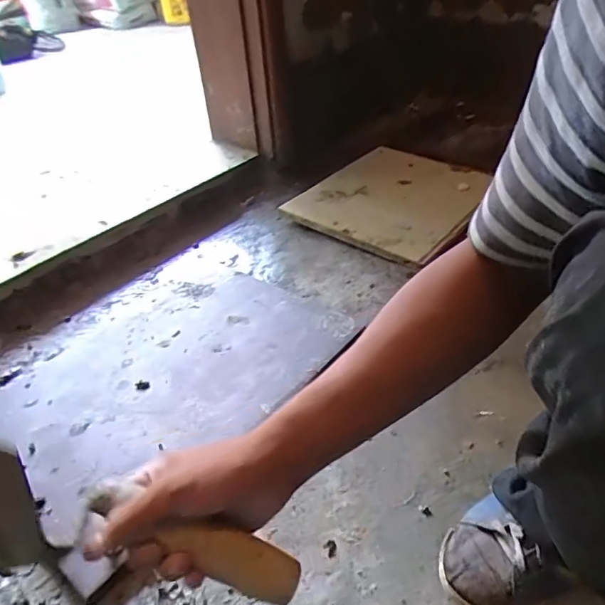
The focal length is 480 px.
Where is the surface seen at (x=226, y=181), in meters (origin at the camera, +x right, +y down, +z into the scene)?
(-0.185, -0.294, 1.175)

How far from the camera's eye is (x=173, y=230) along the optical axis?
1.07 metres

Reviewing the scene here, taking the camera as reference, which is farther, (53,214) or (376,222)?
(53,214)

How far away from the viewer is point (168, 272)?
0.95 metres

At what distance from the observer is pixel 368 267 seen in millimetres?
922

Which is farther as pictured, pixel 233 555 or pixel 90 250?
pixel 90 250

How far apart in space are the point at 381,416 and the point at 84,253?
0.78 metres

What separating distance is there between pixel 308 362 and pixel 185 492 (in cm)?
41.0

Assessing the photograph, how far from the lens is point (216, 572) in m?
0.32

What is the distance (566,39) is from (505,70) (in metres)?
1.53

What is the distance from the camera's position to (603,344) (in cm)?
16.4

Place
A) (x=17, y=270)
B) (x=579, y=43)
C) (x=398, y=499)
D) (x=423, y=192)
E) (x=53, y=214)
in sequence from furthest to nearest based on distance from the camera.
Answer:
(x=53, y=214), (x=423, y=192), (x=17, y=270), (x=398, y=499), (x=579, y=43)

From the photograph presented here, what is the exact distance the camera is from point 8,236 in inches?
49.76

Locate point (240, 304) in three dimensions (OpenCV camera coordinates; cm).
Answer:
(-10.6, 0.4, 82.7)

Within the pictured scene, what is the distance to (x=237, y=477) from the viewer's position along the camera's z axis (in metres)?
0.32

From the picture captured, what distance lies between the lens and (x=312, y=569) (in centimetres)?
50.7

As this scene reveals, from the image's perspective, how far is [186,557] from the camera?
31.7 cm

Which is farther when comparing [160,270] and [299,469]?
[160,270]

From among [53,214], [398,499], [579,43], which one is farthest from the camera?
[53,214]

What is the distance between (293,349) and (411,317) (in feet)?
1.30

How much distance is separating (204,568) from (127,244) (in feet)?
2.63

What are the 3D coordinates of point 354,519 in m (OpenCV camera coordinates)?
(0.059, 0.246, 0.546)

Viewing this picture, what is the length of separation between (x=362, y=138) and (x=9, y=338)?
1.03 metres
